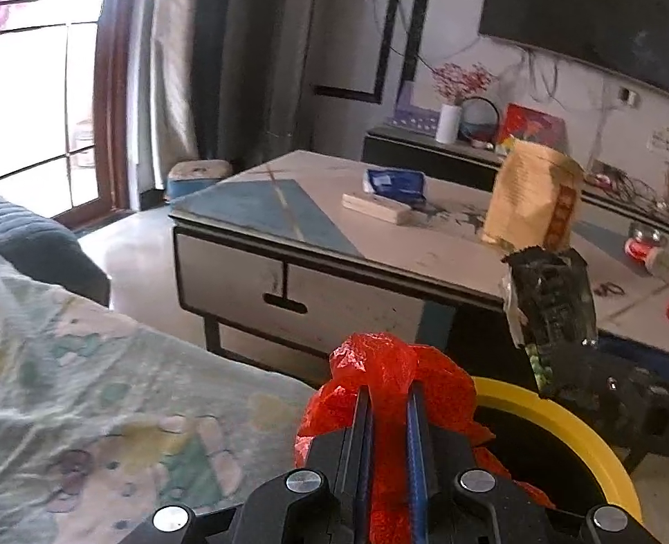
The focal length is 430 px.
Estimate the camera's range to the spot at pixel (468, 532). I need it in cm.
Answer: about 6.3 centimetres
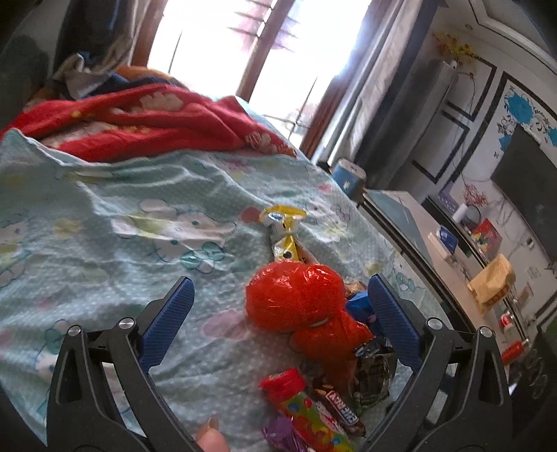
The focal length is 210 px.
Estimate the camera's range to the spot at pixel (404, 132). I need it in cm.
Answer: about 183.5 centimetres
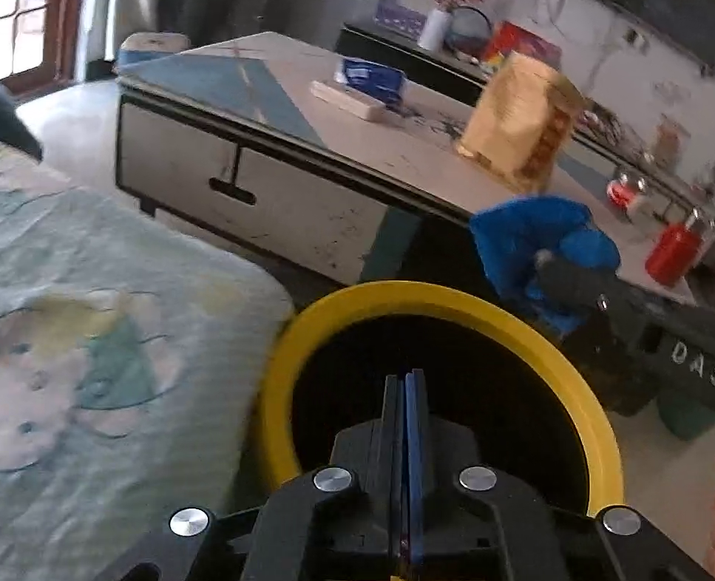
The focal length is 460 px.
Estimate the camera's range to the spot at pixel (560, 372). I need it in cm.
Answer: about 35.6 centimetres
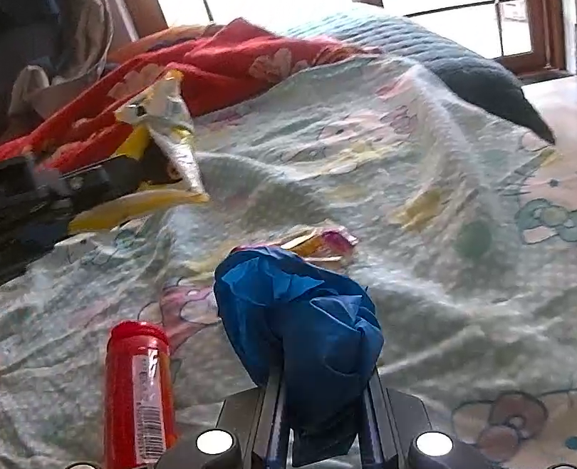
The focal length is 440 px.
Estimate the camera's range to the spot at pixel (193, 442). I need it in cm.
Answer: about 7.6 centimetres
